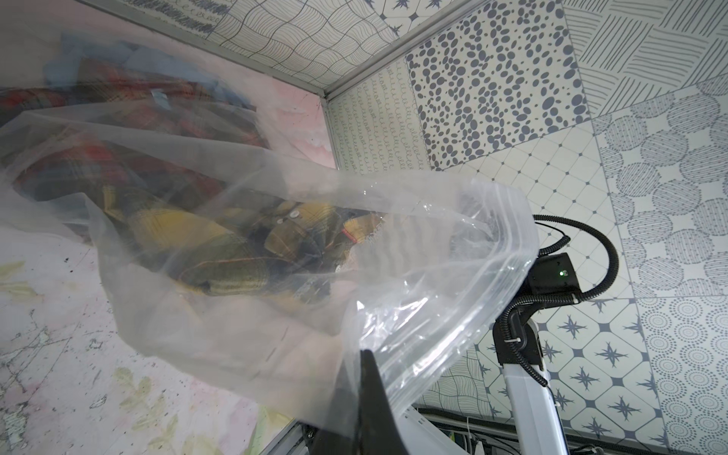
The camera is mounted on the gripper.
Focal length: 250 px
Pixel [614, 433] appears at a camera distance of 22.0 inches.
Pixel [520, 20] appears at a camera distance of 22.1 inches.
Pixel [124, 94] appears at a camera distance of 14.6 inches.
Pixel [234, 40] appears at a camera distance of 21.2 inches.
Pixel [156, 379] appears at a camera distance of 13.7 inches.
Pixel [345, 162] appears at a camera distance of 34.5 inches.
